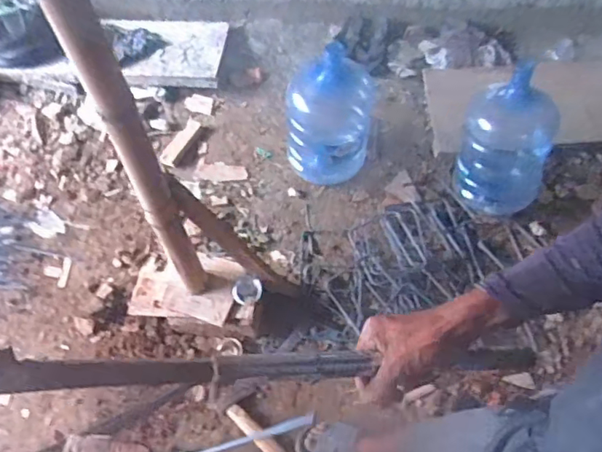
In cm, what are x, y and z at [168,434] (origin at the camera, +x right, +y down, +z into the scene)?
(-37.8, 59.2, 155.8)

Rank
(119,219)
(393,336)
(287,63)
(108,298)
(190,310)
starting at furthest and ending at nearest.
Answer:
(287,63) > (119,219) > (108,298) > (190,310) > (393,336)

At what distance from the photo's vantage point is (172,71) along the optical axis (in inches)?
88.05

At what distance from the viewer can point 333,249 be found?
184.8 cm

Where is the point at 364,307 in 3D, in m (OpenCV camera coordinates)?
(0.197, 0.253, 1.723)

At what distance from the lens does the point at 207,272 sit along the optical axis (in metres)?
1.640

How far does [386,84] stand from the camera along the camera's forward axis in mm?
2312

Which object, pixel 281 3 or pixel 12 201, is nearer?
pixel 12 201

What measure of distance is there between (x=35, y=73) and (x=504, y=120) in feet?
6.255

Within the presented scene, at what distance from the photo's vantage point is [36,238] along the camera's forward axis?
6.297 feet

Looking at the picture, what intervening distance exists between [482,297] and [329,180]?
147.6cm

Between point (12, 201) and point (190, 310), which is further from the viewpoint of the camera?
point (12, 201)

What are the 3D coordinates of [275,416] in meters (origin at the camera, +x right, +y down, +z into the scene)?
(-0.075, 0.558, 1.611)

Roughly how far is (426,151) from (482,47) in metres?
0.565

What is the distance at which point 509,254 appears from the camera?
1874mm

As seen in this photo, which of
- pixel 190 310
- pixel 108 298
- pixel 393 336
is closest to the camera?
pixel 393 336

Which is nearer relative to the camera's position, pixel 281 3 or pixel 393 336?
pixel 393 336

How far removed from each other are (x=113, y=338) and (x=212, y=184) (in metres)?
0.644

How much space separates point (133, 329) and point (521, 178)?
133.4 centimetres

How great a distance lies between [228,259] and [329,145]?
0.512 m

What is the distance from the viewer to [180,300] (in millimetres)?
1591

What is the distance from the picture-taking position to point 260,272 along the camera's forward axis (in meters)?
1.740

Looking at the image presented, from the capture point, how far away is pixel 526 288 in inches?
20.84
